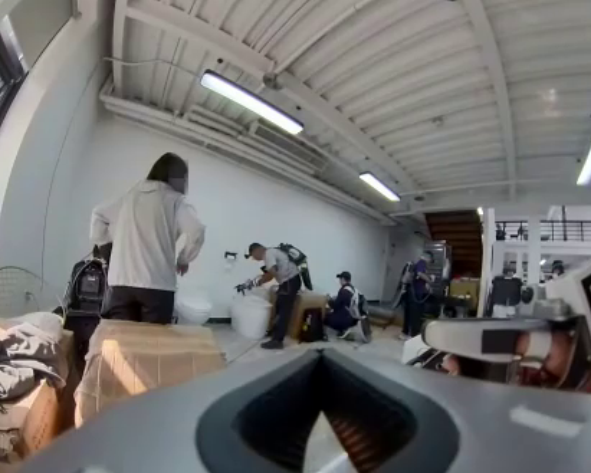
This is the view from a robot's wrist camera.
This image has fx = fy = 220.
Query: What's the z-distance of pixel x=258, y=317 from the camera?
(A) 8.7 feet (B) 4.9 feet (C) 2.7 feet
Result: A
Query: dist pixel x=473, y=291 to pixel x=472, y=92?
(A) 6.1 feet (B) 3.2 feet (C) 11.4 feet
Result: C
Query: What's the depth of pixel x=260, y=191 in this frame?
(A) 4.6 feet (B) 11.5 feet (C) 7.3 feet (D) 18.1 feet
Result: B
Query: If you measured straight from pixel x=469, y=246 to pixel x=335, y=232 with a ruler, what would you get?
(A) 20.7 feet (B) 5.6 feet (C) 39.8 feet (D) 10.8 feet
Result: D
